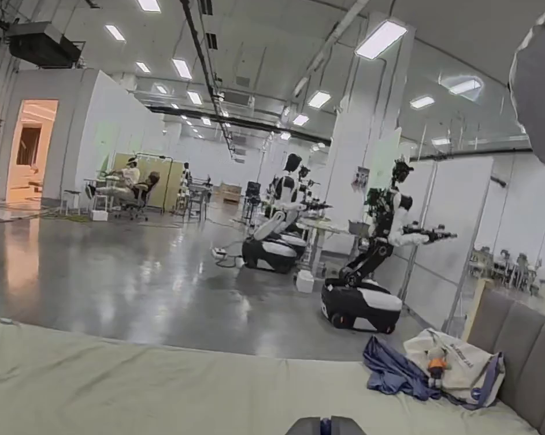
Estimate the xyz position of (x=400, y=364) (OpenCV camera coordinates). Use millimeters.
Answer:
(423, 487, 958)

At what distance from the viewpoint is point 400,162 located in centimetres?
274.1

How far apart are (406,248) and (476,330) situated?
278.5 centimetres

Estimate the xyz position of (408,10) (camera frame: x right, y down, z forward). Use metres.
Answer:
(2.384, -4.154, 5.271)

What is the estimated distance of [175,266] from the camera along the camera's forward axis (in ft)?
12.291

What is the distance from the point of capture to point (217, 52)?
784.4cm

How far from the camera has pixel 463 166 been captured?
2.893m

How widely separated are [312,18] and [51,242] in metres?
6.156

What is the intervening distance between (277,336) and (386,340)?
3.163 ft

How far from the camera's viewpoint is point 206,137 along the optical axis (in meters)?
7.689

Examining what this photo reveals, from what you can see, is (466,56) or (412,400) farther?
(466,56)

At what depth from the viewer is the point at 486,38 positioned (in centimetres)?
495.3

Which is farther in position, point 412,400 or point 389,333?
point 389,333

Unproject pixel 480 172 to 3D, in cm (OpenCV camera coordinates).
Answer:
(186.3, -49.2, 259.5)

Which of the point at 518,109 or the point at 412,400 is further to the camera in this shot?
the point at 518,109

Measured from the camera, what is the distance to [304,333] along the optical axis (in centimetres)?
241.9

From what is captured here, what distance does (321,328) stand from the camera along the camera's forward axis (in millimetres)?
2578

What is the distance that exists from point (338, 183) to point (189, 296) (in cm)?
410.2

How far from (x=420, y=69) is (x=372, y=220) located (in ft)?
18.772

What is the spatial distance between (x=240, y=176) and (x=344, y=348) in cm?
599.8

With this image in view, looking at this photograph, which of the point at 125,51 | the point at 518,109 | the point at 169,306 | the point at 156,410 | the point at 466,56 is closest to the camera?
the point at 156,410

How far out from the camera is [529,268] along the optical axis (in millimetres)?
7278

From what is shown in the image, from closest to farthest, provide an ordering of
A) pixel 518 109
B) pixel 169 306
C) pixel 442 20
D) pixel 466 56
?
pixel 518 109
pixel 169 306
pixel 442 20
pixel 466 56
